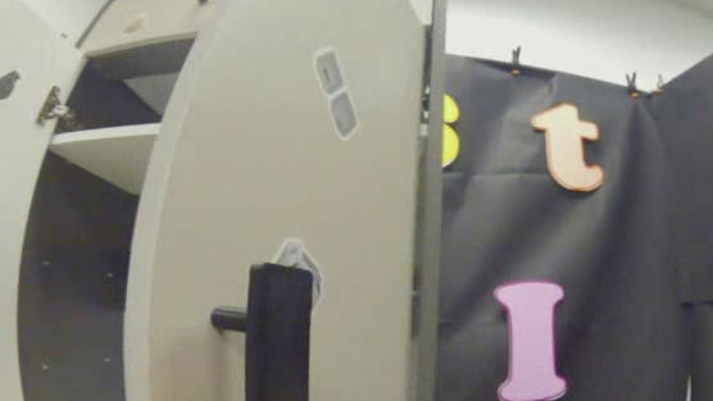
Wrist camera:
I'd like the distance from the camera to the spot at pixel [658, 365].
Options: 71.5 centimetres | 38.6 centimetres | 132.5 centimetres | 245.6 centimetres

71.5 centimetres

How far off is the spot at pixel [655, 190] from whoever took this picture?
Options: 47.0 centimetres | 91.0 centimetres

91.0 centimetres

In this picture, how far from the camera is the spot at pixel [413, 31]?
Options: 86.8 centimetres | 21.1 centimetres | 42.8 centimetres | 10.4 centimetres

42.8 centimetres

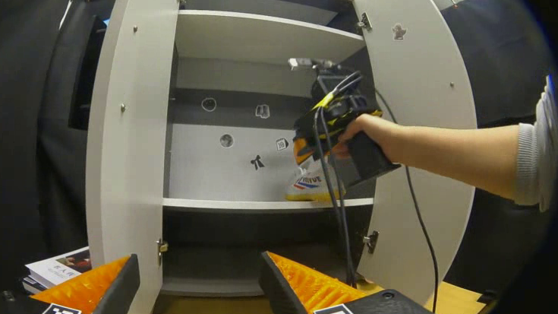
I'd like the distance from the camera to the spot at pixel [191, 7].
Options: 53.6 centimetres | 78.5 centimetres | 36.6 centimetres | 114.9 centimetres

53.6 centimetres

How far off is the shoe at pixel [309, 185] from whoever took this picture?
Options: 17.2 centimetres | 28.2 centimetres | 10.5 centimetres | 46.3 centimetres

46.3 centimetres

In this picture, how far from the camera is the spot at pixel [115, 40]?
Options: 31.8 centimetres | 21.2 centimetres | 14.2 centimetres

14.2 centimetres

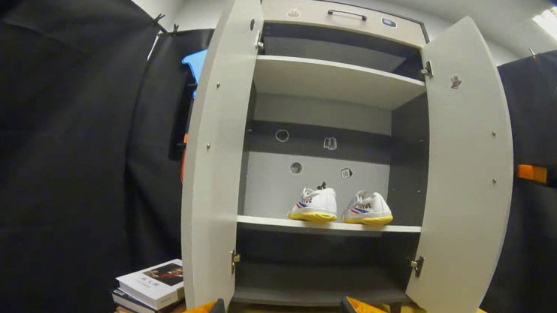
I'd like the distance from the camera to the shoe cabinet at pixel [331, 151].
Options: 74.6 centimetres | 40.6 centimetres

74.6 centimetres

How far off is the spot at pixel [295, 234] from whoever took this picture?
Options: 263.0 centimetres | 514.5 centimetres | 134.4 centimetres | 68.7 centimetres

68.7 centimetres

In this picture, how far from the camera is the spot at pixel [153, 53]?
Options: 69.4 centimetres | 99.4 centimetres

99.4 centimetres

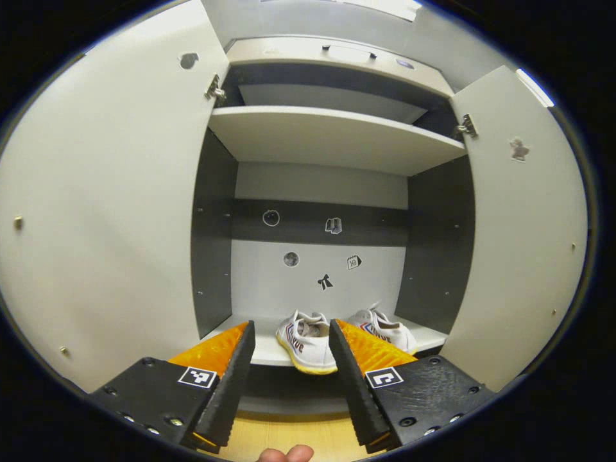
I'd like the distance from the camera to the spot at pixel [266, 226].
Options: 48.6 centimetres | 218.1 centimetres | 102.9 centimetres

48.6 centimetres

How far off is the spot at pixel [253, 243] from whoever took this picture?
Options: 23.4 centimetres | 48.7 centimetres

48.7 centimetres

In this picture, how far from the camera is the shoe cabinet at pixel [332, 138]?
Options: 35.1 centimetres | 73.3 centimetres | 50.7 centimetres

35.1 centimetres

